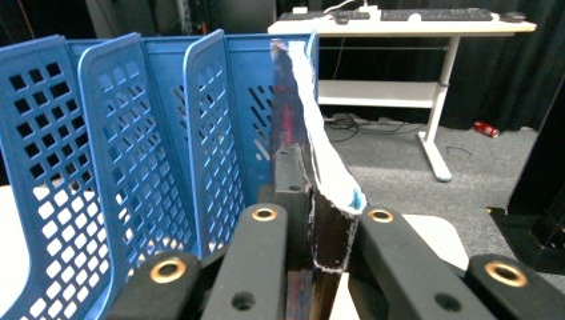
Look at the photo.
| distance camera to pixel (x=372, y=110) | 206cm. |
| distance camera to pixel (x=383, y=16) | 132cm. |
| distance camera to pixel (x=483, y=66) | 170cm. |
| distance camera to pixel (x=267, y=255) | 6cm. |
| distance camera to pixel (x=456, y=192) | 140cm. |
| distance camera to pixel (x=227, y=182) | 29cm. |
